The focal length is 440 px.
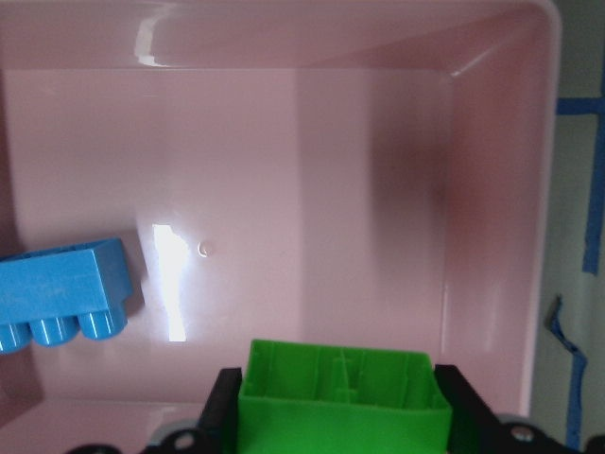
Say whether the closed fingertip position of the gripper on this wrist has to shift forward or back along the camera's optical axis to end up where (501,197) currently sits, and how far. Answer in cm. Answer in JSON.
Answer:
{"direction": "forward", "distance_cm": 4.7}

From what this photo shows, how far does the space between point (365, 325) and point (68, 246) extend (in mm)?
198

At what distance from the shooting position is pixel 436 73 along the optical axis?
0.26 m

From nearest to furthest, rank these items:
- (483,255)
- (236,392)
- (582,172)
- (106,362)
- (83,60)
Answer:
(236,392) < (483,255) < (83,60) < (582,172) < (106,362)

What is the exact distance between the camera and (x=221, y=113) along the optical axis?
0.27 meters

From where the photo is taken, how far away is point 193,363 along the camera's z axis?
295mm

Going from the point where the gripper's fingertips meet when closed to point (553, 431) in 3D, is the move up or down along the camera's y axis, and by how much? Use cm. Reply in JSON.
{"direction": "down", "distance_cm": 8.3}

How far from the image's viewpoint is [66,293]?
0.26 m

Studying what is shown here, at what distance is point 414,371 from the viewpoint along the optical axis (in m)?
0.15

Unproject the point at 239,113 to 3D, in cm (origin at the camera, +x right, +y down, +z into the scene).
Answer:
(-4.2, -6.7, 26.6)

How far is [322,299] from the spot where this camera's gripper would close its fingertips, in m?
0.12

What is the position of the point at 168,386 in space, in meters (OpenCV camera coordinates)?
(-0.095, 0.111, 0.298)

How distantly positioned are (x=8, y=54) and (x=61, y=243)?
11.5 cm

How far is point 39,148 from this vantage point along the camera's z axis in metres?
0.27

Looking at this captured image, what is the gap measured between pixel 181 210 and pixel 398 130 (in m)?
0.14

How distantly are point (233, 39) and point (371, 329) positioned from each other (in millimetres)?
192

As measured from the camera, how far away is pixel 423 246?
0.28 metres

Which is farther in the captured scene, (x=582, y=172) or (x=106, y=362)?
(x=106, y=362)

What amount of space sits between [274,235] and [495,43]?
0.16 meters

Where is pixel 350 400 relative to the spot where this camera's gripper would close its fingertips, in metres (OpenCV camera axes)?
(0.002, -0.007, -0.028)

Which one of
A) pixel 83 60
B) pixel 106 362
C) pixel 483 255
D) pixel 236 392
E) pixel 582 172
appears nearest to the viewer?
pixel 236 392

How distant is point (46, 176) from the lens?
0.28 metres

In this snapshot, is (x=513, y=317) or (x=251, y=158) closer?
(x=513, y=317)

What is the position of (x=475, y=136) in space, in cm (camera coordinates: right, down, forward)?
(8.9, -4.7, 23.4)

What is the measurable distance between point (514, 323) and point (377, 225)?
0.339ft

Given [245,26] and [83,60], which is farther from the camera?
[83,60]

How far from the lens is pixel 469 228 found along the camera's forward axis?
24.4 centimetres
